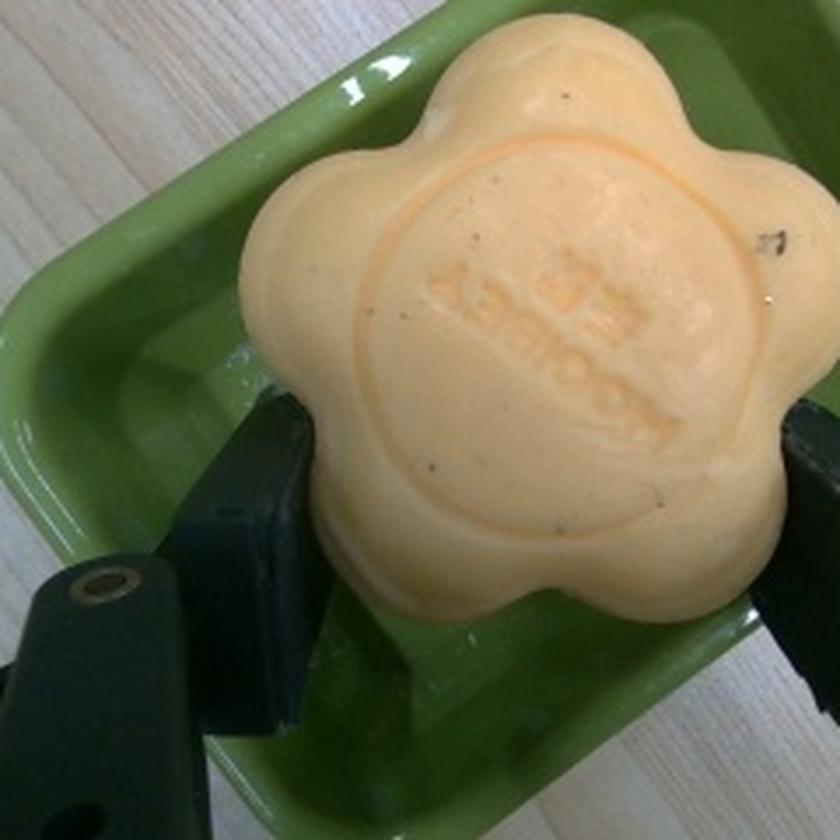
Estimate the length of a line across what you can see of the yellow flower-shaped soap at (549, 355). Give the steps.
True size ≈ 5.4 cm
Edges: (312, 168), (775, 535)
Size in pixels = √((775 - 312)² + (535 - 168)²) = 591 px
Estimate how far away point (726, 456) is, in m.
0.063
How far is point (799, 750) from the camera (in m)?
0.133
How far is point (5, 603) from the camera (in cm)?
12.4
